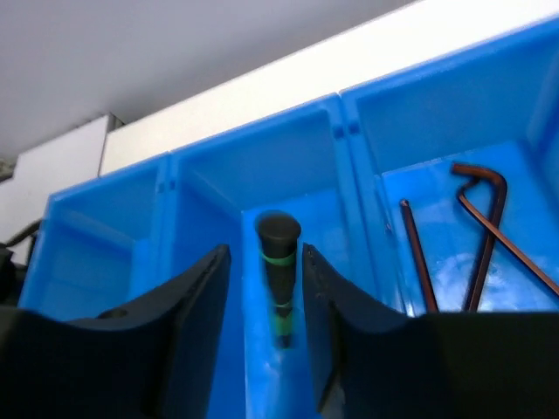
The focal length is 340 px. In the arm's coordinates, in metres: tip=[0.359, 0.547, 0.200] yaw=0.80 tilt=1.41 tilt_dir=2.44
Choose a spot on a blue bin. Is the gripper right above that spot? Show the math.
Blue bin: at (480, 105)
Spot straight below the gripper: (346, 325)
Offset right in the picture ~ 0.129 m
Offset up in the picture ~ 0.136 m
Picture right, in the arm's axes = (cos(yaw), sin(yaw)) = (cos(0.80), sin(0.80)) = (0.697, 0.717)
Picture up, in the arm's axes = (-sin(yaw), cos(yaw)) = (-0.717, 0.697)
Move = offset right * picture right + offset up * picture up = 0.129 * (0.697, 0.717) + 0.136 * (-0.717, 0.697) = (-0.008, 0.187) m
New position = tip + move = (0.359, 0.547) + (-0.008, 0.187) = (0.351, 0.734) m
Length of the move = sqrt((-0.008)**2 + 0.187**2) = 0.187 m
Lined up (within 0.02 m)? 0.187 >= 0.02, so no
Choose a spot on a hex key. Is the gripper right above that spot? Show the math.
Hex key: at (478, 172)
Spot straight below the gripper: (346, 325)
Offset right in the picture ~ 0.126 m
Offset up in the picture ~ 0.113 m
Picture right, in the arm's axes = (cos(yaw), sin(yaw)) = (cos(0.80), sin(0.80)) = (0.697, 0.717)
Picture up, in the arm's axes = (-sin(yaw), cos(yaw)) = (-0.717, 0.697)
Move = offset right * picture right + offset up * picture up = 0.126 * (0.697, 0.717) + 0.113 * (-0.717, 0.697) = (0.007, 0.169) m
New position = tip + move = (0.359, 0.547) + (0.007, 0.169) = (0.366, 0.716) m
Length of the move = sqrt(0.007**2 + 0.169**2) = 0.169 m
Lined up (within 0.02 m)? 0.169 >= 0.02, so no
